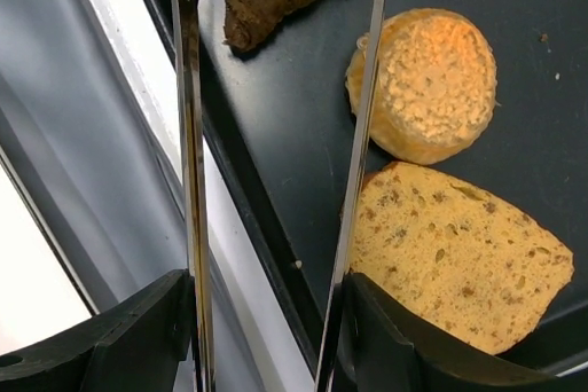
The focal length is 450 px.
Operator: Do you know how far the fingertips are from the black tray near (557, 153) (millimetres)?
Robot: 179
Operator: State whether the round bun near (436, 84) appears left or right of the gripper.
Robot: right
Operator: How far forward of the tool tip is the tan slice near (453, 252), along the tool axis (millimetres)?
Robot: 46
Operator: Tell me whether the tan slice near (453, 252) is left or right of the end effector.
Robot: right
